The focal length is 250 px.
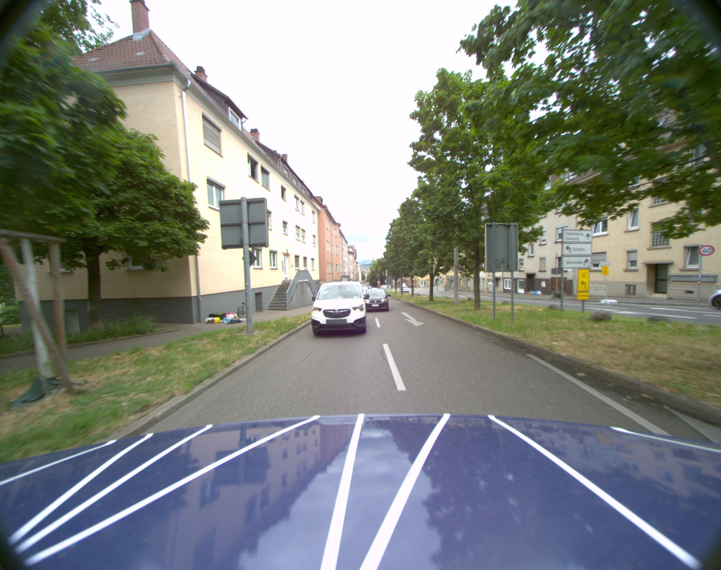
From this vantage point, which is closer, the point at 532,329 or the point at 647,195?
the point at 647,195

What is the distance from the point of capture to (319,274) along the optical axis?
102 feet

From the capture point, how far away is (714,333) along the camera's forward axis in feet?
21.3

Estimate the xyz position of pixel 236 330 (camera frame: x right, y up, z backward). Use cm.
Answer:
(-495, -169, -997)

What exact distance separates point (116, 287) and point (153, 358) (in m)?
7.06

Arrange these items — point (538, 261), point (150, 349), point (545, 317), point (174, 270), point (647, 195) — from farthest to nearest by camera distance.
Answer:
point (538, 261) > point (174, 270) > point (545, 317) > point (150, 349) > point (647, 195)

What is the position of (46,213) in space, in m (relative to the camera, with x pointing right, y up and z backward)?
(-4.01, 0.94, -3.22)

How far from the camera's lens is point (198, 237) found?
9.38 m

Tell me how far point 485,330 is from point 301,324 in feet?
23.3

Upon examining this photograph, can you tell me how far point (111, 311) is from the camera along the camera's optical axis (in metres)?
10.5

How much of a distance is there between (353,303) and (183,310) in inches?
284

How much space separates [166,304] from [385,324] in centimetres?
902

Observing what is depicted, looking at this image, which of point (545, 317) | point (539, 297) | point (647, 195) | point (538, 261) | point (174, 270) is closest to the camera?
point (647, 195)

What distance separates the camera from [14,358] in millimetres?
5864

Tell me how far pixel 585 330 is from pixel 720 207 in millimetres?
4361

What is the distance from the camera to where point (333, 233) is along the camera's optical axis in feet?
130

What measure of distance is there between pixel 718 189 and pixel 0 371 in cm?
1317

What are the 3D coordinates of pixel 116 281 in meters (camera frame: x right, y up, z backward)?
(-10.08, 0.27, -10.38)

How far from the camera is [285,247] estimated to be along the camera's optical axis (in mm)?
20546

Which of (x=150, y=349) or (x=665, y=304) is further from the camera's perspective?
(x=665, y=304)

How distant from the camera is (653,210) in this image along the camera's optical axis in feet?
57.1

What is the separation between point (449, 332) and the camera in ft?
27.4

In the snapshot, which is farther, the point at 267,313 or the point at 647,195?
the point at 267,313
